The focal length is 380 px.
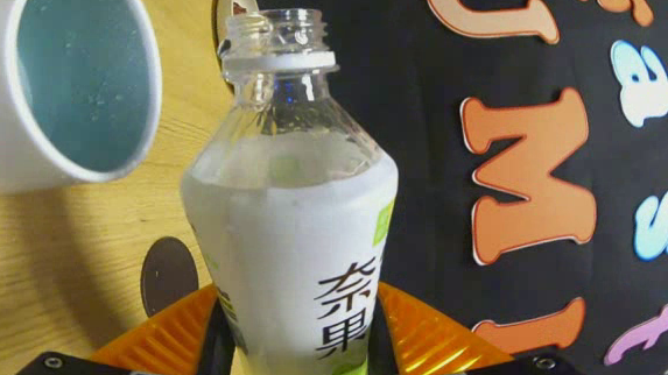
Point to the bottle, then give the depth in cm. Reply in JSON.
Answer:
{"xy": [295, 241], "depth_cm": 8.5}

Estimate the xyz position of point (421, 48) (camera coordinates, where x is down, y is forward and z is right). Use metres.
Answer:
(-0.313, 0.705, 0.181)

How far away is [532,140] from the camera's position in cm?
70.0

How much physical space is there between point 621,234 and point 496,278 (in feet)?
1.21

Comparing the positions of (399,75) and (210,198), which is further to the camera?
(399,75)

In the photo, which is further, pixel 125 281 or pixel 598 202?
pixel 598 202

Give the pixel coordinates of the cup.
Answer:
(15, 72)

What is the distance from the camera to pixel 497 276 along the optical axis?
0.71 metres

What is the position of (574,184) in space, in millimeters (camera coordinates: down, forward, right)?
(15, 708, 515)

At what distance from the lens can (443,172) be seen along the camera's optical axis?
2.302 feet

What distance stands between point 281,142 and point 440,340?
80 mm

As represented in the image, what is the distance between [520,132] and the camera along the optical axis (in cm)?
69.9

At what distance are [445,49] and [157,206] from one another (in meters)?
0.67

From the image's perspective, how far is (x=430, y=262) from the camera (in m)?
0.71

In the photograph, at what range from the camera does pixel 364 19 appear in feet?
2.33

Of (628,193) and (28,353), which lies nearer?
(28,353)

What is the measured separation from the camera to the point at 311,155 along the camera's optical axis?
8.7 centimetres

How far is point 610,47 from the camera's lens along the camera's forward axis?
0.72 metres

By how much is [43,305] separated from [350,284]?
0.14 m
